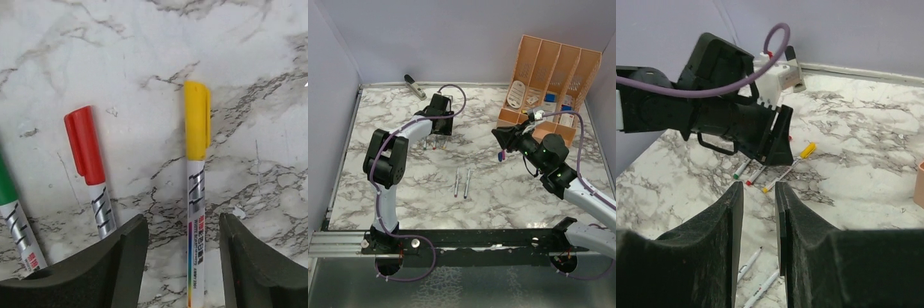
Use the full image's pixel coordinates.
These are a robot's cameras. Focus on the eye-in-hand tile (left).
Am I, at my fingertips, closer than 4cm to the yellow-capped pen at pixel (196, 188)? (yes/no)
Yes
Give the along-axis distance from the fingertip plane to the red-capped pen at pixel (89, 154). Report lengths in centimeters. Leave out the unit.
3.0
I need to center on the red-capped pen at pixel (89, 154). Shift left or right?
left
